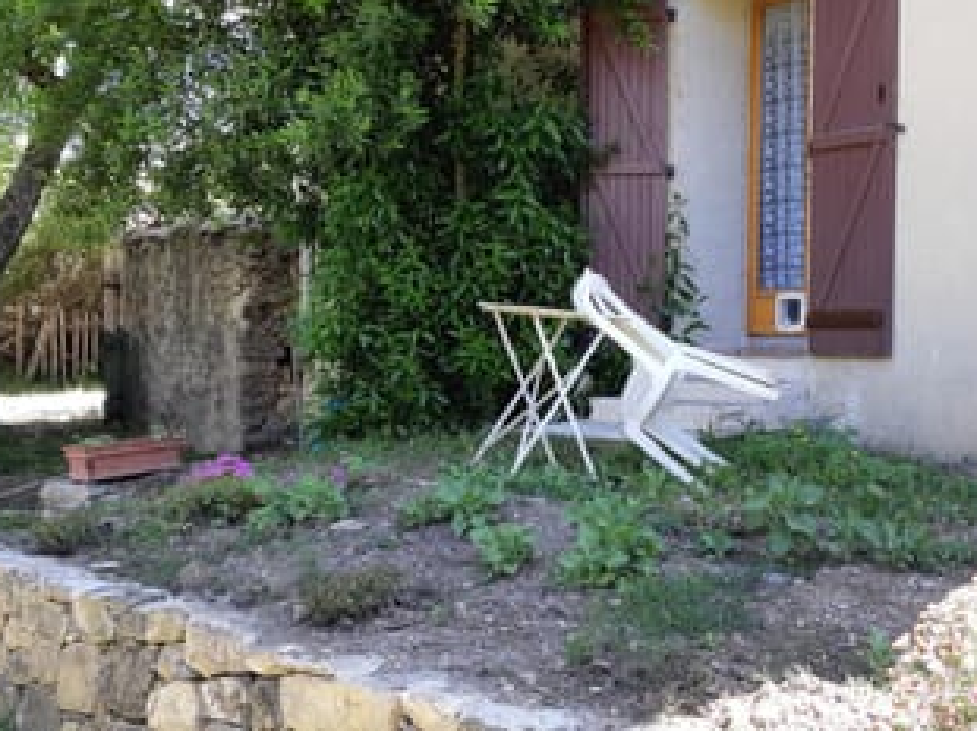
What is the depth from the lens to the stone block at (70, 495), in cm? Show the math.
Opposite edges: (38, 494), (96, 494)
True size across the view ≈ 28.8 cm
Size in pixels = 96 − 38 = 58 px
Focal length ≈ 1110 px
Depth = focal length × true size / size in pixels = 1110 × 28.8 / 58 = 551.2 cm
